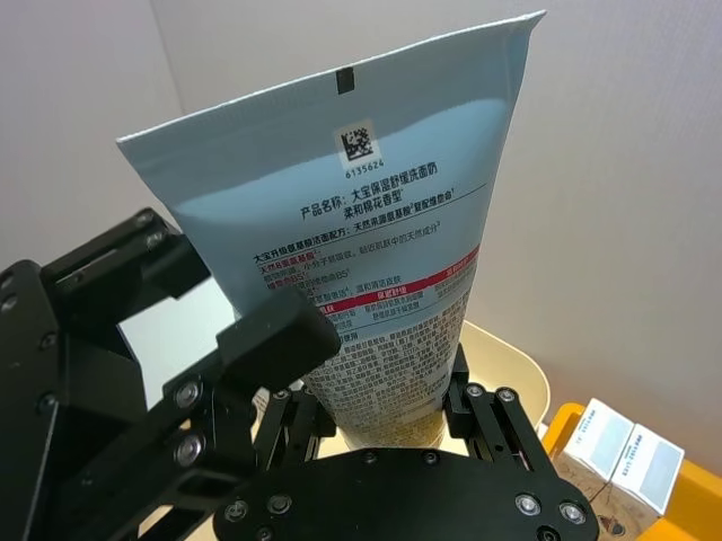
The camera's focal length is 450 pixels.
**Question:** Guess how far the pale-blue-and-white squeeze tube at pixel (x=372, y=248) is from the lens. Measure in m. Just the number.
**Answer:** 0.094

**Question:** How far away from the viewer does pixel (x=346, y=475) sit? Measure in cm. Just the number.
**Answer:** 11.7

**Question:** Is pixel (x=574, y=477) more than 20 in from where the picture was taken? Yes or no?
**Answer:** No

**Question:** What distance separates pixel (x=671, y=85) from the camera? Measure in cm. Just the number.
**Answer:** 25.0

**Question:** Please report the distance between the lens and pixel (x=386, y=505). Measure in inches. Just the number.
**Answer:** 4.3

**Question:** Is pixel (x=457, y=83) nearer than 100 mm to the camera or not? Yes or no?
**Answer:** Yes

